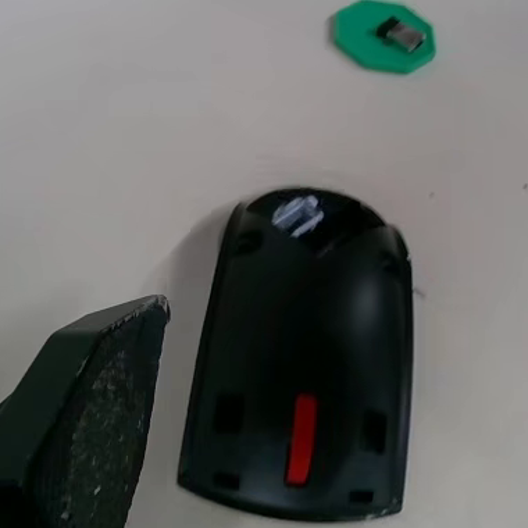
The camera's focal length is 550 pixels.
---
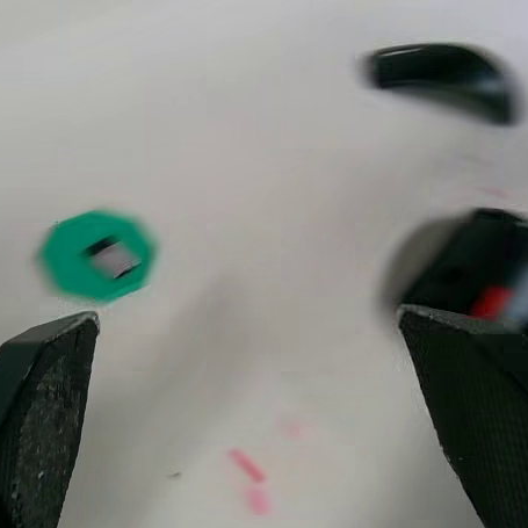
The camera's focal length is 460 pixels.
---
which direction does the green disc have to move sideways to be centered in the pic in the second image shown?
right
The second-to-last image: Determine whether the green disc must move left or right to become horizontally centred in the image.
left
